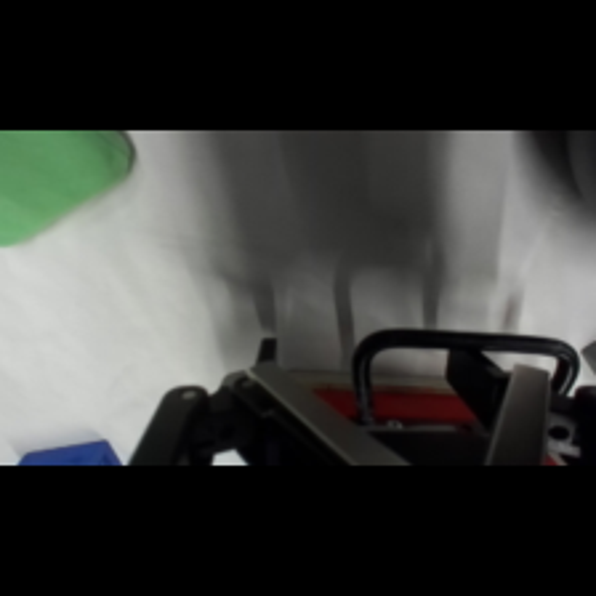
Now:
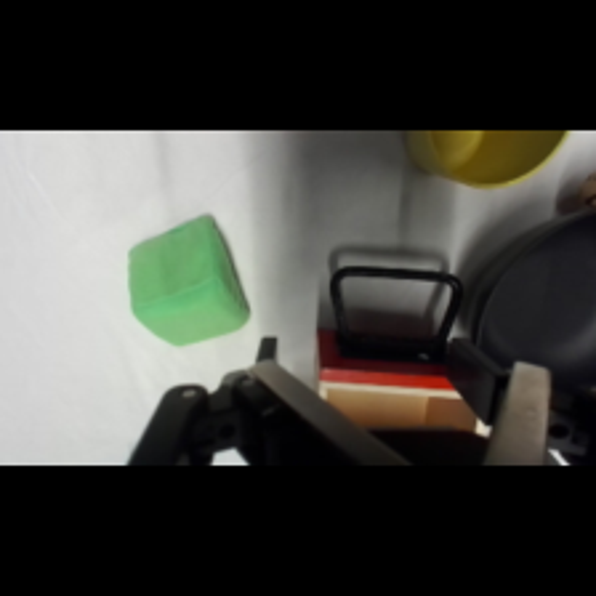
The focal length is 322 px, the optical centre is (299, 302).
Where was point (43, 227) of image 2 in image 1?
out of view
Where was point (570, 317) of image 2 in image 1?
out of view
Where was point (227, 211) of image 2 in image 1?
out of view
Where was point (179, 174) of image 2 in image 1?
out of view
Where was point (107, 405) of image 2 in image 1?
out of view
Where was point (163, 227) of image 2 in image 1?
out of view
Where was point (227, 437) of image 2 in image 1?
on the gripper
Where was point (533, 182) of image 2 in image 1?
out of view
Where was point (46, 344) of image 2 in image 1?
out of view
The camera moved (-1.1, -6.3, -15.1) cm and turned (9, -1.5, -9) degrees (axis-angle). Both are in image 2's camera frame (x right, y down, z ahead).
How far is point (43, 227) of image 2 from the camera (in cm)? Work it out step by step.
Same point in image 1: out of view, so can't triangulate
Estimated depth ≈ 27.9 cm
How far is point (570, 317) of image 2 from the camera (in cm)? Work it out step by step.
Same point in image 1: out of view, so can't triangulate
Estimated depth ≈ 28.9 cm
